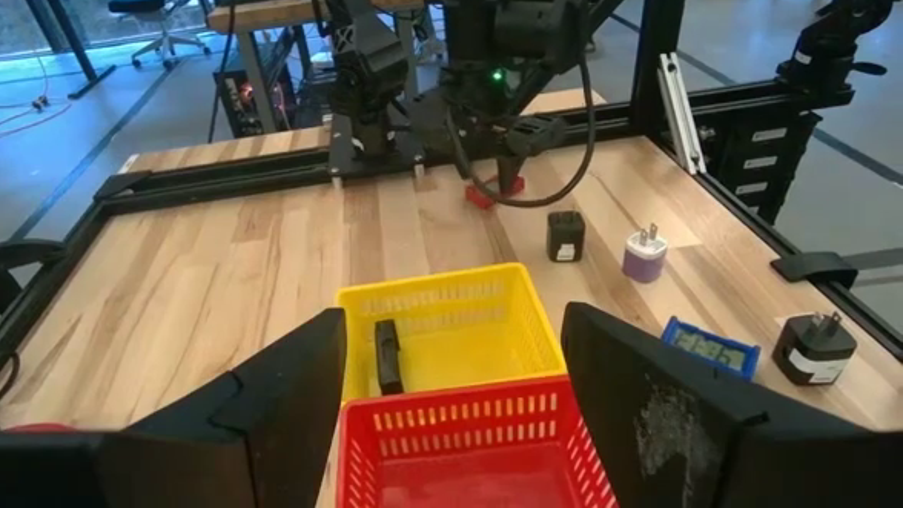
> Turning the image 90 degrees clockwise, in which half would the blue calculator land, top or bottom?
Bottom
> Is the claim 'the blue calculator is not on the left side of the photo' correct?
Yes
